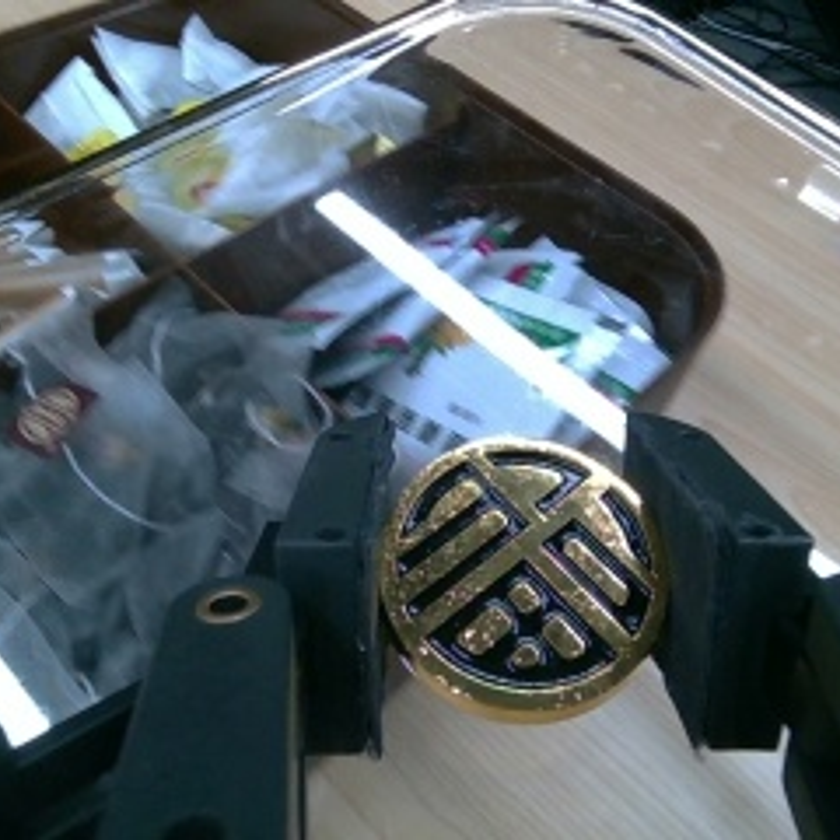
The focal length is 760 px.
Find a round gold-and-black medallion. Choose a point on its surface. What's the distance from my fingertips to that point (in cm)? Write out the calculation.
Where the fingertips would meet: pixel (503, 464), depth: about 11.2 cm
Round gold-and-black medallion: pixel (519, 575), depth: about 8.3 cm
Forward = object depth - fingertip depth = 8.3 - 11.2 = -2.9 cm
Right of the fingertips: about -0.1 cm
Down from the fingertips: about 1.0 cm
Total distance = sqrt(forward^2 + right^2 + down^2) = sqrt((-2.9)^2 + (-0.1)^2 + 1.0^2) = 3.1 cm
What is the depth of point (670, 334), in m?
0.259
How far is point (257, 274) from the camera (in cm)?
23.0
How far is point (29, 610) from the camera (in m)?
0.162
